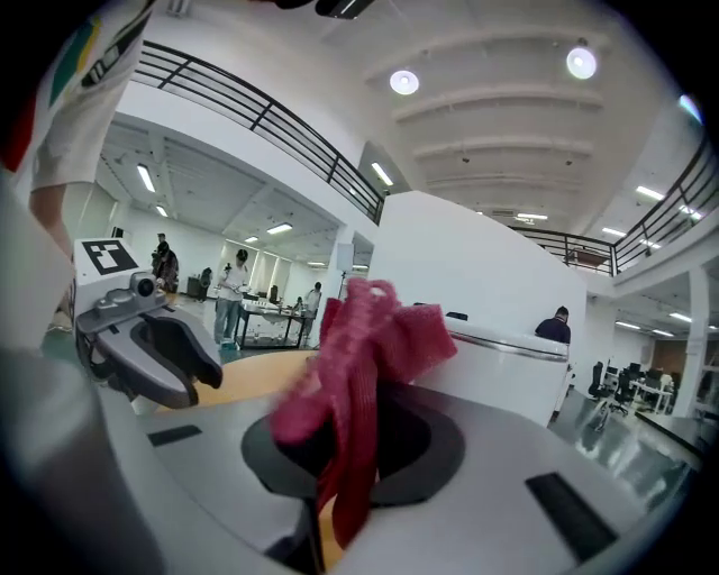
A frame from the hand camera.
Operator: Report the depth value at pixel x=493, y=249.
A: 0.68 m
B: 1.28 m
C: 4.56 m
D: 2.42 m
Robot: D
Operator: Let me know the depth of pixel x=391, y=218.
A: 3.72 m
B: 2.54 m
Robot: A
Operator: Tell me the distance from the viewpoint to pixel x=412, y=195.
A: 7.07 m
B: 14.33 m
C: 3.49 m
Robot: C
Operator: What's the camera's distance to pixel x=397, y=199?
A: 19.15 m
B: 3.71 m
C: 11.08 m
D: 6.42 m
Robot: B
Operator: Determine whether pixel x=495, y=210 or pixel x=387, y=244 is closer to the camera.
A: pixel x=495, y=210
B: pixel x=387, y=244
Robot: B
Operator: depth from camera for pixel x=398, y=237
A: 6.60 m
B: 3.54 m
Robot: B
